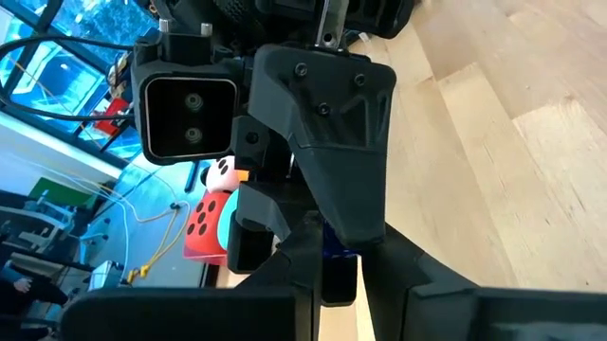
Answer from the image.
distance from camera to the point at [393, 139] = 37cm.
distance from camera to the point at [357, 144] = 10cm.
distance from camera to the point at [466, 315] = 4cm.
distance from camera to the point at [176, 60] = 14cm.
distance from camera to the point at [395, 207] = 32cm.
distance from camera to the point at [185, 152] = 15cm.
